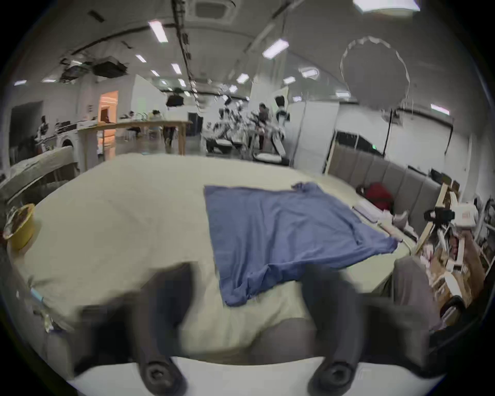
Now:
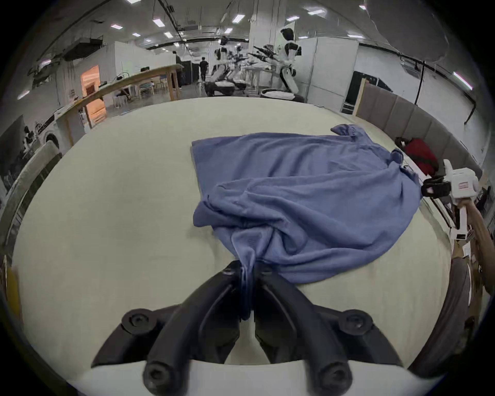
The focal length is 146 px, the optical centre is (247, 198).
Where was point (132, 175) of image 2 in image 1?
[171, 198]
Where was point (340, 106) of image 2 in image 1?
[321, 165]
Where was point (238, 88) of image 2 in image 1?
[235, 147]
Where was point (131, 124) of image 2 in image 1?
[157, 167]
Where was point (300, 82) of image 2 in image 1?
[288, 144]
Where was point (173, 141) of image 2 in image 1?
[192, 186]
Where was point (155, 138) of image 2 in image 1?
[179, 182]
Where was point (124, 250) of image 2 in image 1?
[172, 222]
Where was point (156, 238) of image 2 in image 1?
[188, 220]
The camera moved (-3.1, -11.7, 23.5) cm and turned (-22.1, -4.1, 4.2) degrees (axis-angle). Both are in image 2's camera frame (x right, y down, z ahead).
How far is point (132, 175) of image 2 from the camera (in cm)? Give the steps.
Same point in image 1: (171, 198)
Lens distortion: too large to triangulate
Depth ≈ 20.1 cm
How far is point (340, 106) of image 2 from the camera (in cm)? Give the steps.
Same point in image 1: (321, 165)
Lens distortion: too large to triangulate
Depth ≈ 198.2 cm
